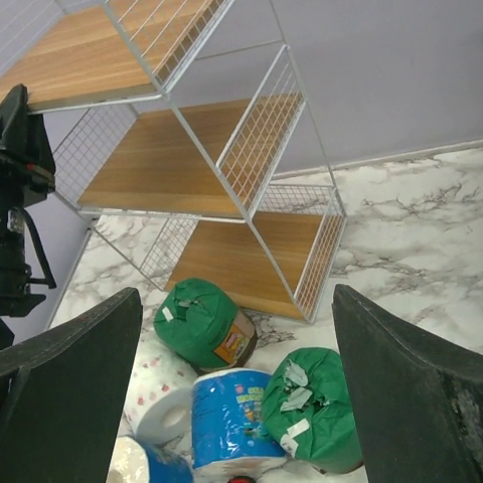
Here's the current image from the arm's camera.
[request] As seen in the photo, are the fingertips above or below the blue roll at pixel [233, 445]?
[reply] Above
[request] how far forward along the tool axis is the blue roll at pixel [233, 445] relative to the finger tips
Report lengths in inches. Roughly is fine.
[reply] About 1 inch
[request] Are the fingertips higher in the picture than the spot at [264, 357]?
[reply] Yes
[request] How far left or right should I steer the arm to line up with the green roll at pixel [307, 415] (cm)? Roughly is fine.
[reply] 6 centimeters right
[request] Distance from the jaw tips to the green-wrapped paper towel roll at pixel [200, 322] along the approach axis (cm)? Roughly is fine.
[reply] About 17 centimeters
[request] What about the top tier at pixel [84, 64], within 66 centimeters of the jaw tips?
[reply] Yes
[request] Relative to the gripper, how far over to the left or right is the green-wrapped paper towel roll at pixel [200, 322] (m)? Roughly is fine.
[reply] 0.06 meters left
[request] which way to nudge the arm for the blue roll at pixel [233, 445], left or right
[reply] Left
